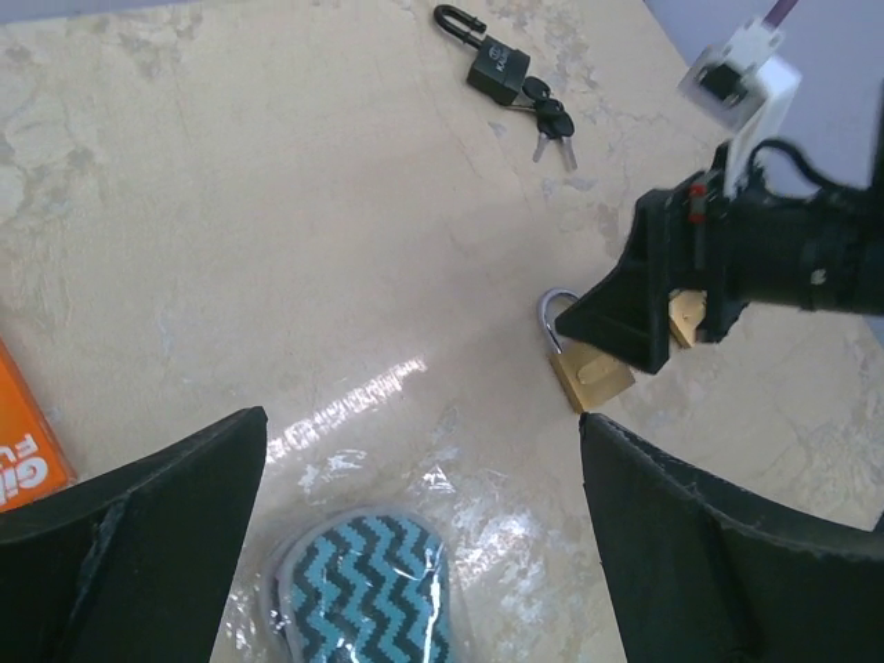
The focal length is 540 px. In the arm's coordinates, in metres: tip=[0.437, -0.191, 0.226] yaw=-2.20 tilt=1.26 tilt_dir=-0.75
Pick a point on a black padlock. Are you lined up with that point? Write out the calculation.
Black padlock: at (499, 72)
Where the gripper would land if it went straight down: (310, 499)
Offset right in the image ≈ 0.125 m
Offset up in the image ≈ 0.368 m
Image right, in the arm's axes = (cos(yaw), sin(yaw)) = (cos(-2.20), sin(-2.20)) = (-0.589, -0.808)
Image up, in the arm's axes = (-sin(yaw), cos(yaw)) = (0.808, -0.589)
Move = offset right × image right + offset up × image up = 0.125 × (-0.589, -0.808) + 0.368 × (0.808, -0.589) = (0.224, -0.318) m
Goal = tip + move = (0.437, -0.191) + (0.224, -0.318) = (0.661, -0.509) m
Length of the move = √(0.224² + (-0.318)²) = 0.389 m
Lined up (within 0.02 m)? 0.389 ≥ 0.02, so no
